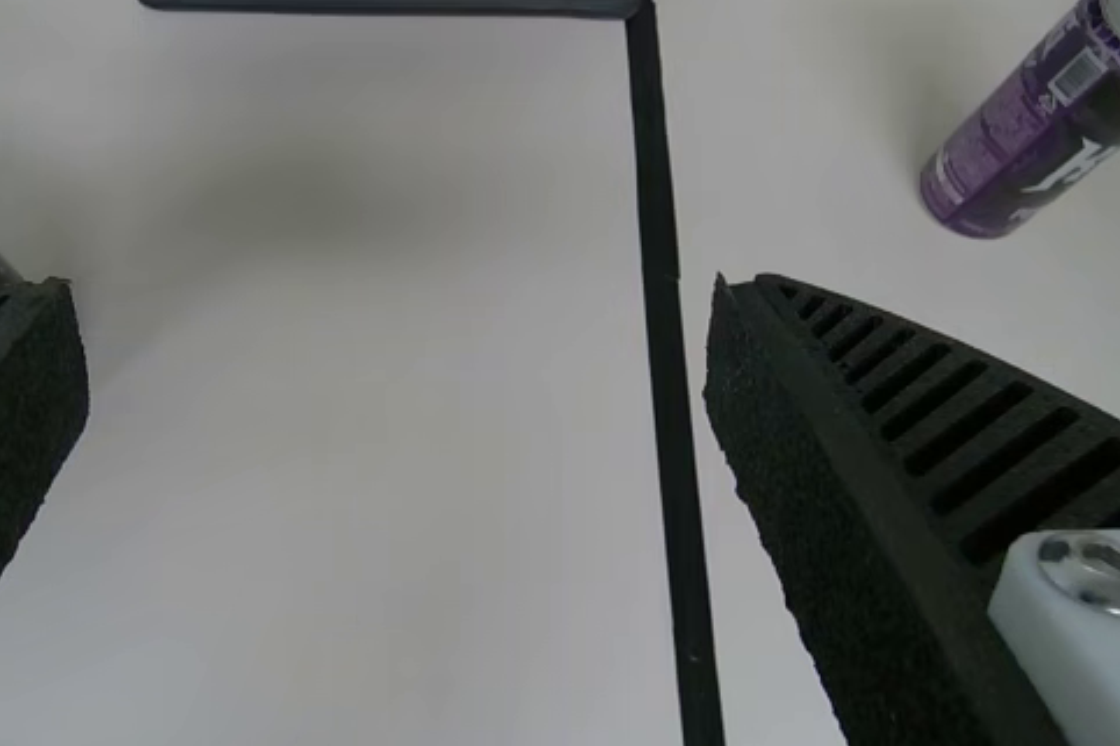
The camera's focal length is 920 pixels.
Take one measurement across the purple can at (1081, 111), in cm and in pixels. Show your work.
Real size: about 5.6 cm
Edge pixels: (1032, 52), (1115, 152)
Size in pixels = sqrt((1115 - 1032)^2 + (152 - 52)^2) = 130 px
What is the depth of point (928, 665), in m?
0.065
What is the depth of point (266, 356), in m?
0.449
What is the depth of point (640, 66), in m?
0.528
